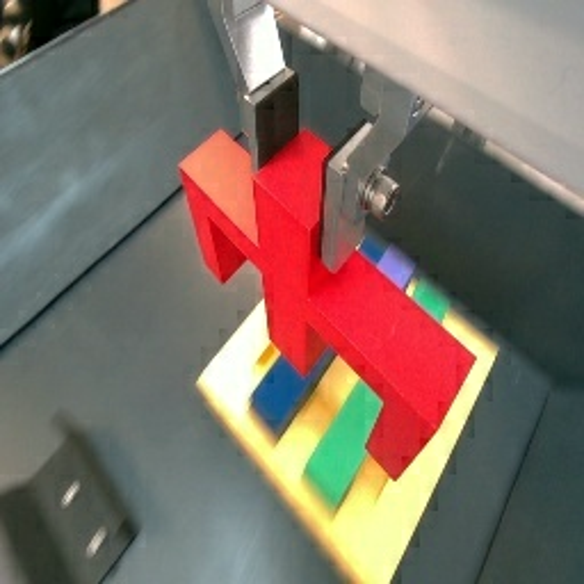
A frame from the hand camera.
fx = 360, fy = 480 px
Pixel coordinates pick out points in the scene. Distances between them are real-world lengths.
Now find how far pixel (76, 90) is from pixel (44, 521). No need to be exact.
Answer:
0.41 m
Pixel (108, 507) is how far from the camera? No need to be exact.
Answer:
0.33 m
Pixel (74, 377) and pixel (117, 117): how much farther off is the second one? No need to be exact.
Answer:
0.08 m
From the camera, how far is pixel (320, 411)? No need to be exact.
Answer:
0.36 m
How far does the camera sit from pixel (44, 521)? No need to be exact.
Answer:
0.36 m
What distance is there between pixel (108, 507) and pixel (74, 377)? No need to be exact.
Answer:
0.16 m
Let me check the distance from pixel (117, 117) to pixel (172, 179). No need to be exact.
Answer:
0.10 m
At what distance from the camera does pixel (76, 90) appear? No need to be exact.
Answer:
0.49 m
